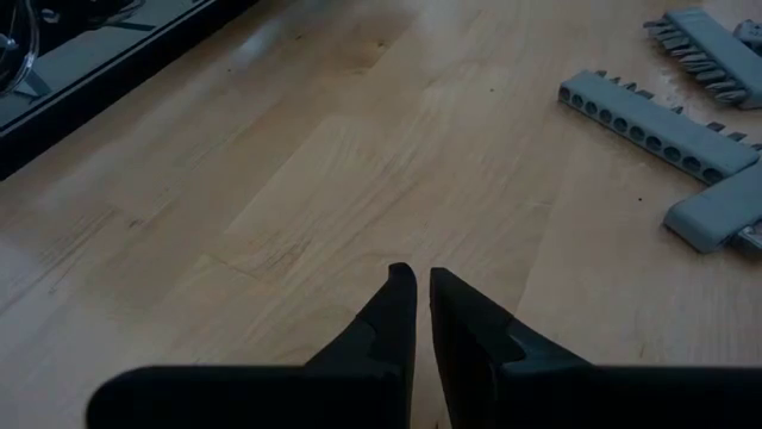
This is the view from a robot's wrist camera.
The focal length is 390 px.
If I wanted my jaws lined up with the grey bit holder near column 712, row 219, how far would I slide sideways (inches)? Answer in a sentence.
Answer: To be in line with the grey bit holder near column 712, row 219, the fingertips should slide 4.3 inches right.
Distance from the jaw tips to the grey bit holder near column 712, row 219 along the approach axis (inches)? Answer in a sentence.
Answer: Depth-wise, along the approach, the grey bit holder near column 712, row 219 lies in front of the fingers by 1.3 inches.
